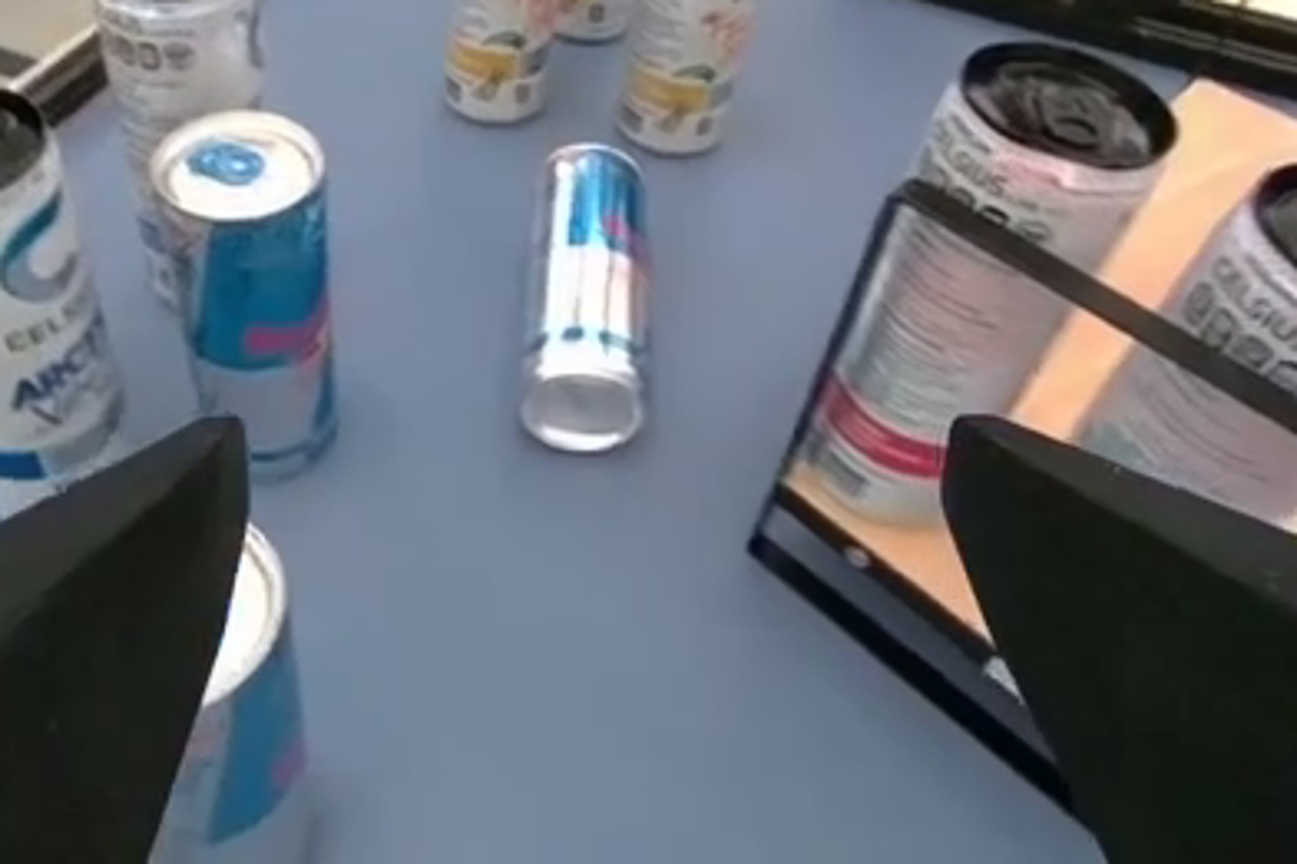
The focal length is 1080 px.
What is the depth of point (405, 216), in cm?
51.0
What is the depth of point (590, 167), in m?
0.47
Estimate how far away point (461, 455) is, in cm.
41.8
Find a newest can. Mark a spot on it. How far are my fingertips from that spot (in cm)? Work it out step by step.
Where the fingertips would meet: at (600, 467), depth: about 11.0 cm
Newest can: at (236, 167), depth: about 32.6 cm
Forward = object depth - fingertip depth = 32.6 - 11.0 = 21.6 cm
Right of the fingertips: about -9.0 cm
Down from the fingertips: about -5.3 cm
Total distance = sqrt(forward^2 + right^2 + down^2) = sqrt(21.6^2 + (-9.0)^2 + (-5.3)^2) = 24.0 cm
